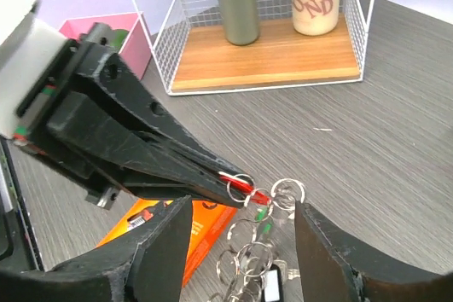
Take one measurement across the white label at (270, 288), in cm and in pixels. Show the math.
Real size: about 2.8 cm
Endpoints: (269, 271), (272, 301)
Size in pixels = sqrt((272 - 269)^2 + (301 - 271)^2) = 30 px
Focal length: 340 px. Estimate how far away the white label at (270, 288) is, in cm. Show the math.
Depth = focal length * real size / size in pixels = 340 * 2.8 / 30 = 31.7 cm
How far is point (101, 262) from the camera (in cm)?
7.8
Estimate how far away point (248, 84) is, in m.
0.507
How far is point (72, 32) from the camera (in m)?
0.600
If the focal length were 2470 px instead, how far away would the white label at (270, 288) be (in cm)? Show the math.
Depth = focal length * real size / size in pixels = 2470 * 2.8 / 30 = 230.5 cm
